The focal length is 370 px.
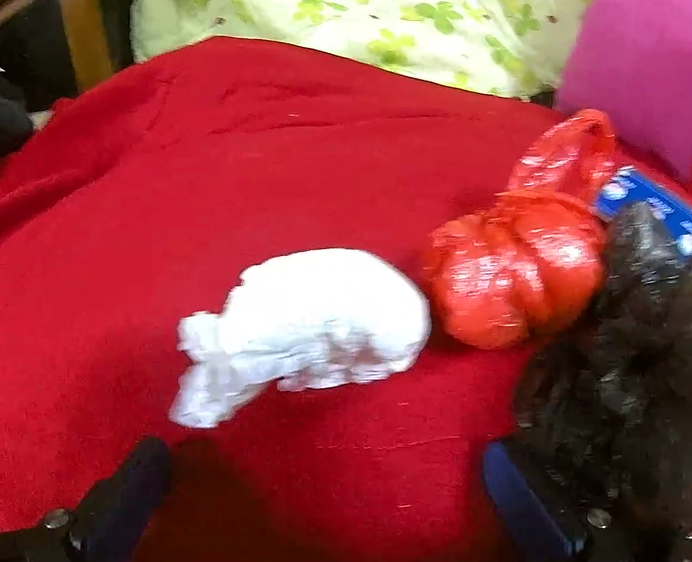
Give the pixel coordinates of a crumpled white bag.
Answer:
[307, 325]

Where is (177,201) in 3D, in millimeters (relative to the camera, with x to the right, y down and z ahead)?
(-104, -53, 212)

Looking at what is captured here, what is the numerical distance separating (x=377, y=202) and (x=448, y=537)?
16.3 centimetres

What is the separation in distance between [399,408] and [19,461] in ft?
0.461

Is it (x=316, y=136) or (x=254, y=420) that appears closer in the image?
(x=254, y=420)

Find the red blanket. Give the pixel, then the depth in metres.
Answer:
(265, 163), 0.246 metres

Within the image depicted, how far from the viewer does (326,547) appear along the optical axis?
80mm

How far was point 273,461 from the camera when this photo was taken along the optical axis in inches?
3.84

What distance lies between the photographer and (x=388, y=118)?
13.05 inches

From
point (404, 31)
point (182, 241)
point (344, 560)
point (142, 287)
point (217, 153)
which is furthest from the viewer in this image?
point (404, 31)

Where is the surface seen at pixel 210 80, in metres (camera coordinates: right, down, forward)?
(-0.154, -0.246, 0.373)

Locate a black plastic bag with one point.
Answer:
(643, 355)

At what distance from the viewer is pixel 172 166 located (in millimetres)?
260

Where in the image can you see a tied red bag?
(517, 277)

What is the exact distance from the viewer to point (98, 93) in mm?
320

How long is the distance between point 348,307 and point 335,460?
0.149 feet

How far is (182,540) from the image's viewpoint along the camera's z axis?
7.9 cm

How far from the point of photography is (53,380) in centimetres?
10.9

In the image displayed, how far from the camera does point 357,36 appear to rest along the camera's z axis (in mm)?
583

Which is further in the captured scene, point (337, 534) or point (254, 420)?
point (254, 420)

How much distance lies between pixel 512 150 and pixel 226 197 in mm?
227
